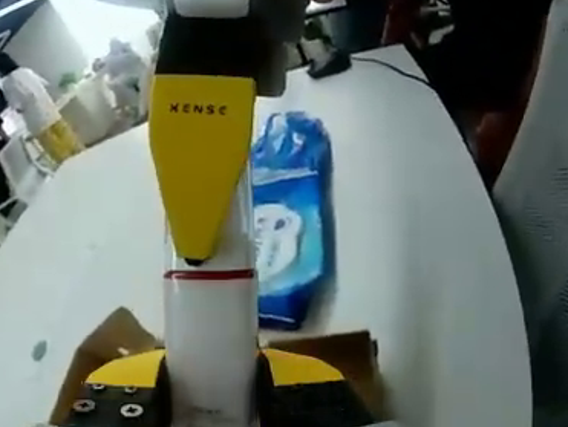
Need depth of pixel 380,325 from the camera. Give it in cm.
26.0 centimeters

I'd like the distance from the camera to pixel 140,20. Give it in cm.
379.7 centimeters

how far is pixel 140,20 from pixel 204,274 in real life
Give it in cm.
508.9 centimeters

Estimate depth: pixel 250,296. Give it in cm.
9.5 centimeters

How far back from the lens is pixel 150,366? Give it in cm.
8.8 centimeters

